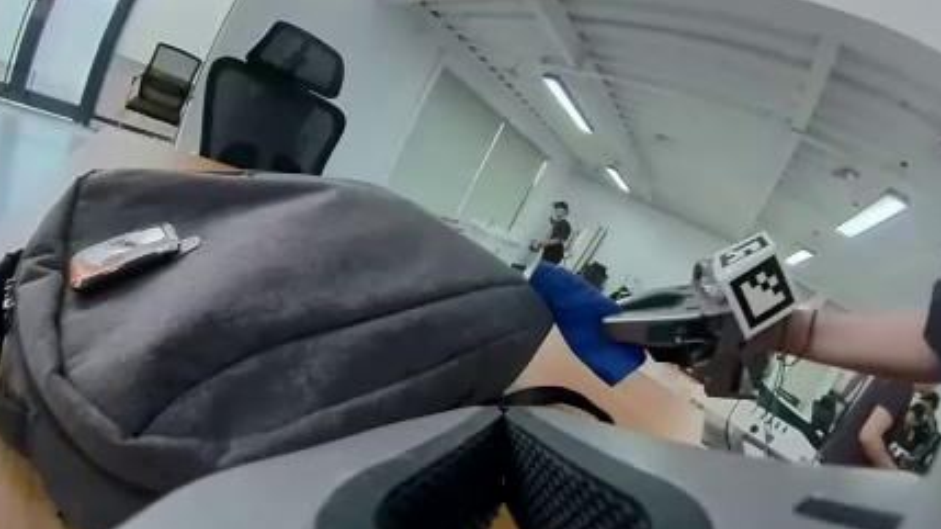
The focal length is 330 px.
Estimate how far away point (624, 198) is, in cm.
496.1
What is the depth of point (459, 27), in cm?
349.8
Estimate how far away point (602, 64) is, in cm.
289.8
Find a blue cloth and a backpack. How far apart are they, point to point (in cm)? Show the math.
Blue cloth: at (577, 308), depth ≈ 34.7 cm
Backpack: at (325, 310), depth ≈ 16.3 cm
Difference across the image ≈ 18.1 cm
Depth difference = 34.7 − 16.3 = 18.4 cm
Distance = √(difference across the image² + depth difference²) = √(18.1² + 18.4²) = 25.8 cm
